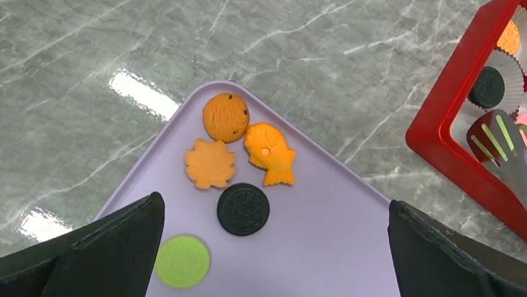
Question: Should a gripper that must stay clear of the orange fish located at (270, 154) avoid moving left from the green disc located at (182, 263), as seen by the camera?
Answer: no

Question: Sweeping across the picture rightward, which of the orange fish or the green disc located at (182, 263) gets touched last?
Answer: the orange fish

